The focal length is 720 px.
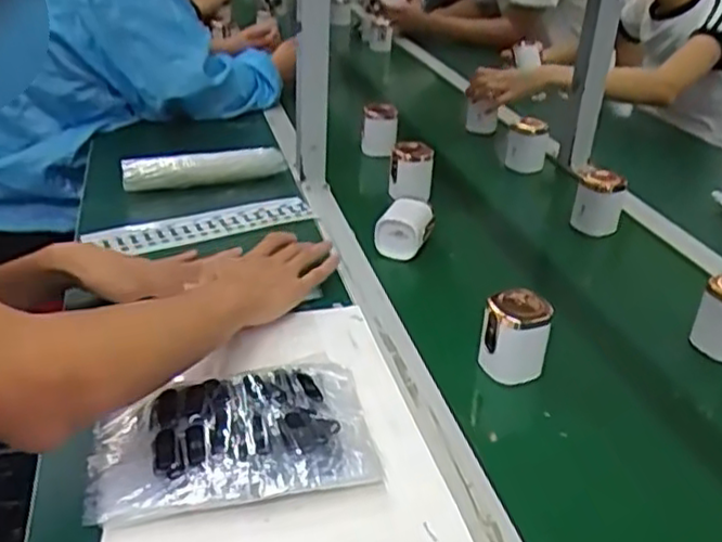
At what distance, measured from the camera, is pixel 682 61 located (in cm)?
131.8

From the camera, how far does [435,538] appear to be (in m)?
0.52

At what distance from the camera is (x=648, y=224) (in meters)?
0.96

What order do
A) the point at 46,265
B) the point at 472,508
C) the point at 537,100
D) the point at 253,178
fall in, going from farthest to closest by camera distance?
1. the point at 537,100
2. the point at 253,178
3. the point at 46,265
4. the point at 472,508

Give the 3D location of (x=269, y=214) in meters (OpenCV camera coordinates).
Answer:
(-0.122, -0.076, 0.969)

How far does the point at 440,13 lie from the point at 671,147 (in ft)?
2.42

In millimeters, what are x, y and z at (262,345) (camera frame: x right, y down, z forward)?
(-94, 71, 698)

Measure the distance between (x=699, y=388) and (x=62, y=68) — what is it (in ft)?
3.65

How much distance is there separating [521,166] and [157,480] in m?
0.82

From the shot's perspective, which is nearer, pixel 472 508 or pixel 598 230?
pixel 472 508

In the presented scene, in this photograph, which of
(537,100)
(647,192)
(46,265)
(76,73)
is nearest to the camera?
(46,265)

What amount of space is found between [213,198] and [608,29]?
624mm

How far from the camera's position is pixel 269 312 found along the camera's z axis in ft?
2.35

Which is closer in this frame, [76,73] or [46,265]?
[46,265]

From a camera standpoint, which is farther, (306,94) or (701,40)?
(701,40)

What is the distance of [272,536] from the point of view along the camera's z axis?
0.51 meters

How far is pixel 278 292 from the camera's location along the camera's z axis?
735 mm

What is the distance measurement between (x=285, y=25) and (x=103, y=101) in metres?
0.84

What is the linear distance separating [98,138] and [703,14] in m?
1.13

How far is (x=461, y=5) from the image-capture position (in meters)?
1.98

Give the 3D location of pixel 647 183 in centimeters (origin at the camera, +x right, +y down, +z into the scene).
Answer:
(64.2, -19.5, 162.2)

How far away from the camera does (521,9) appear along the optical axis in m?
1.82

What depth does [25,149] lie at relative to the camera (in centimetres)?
116.7
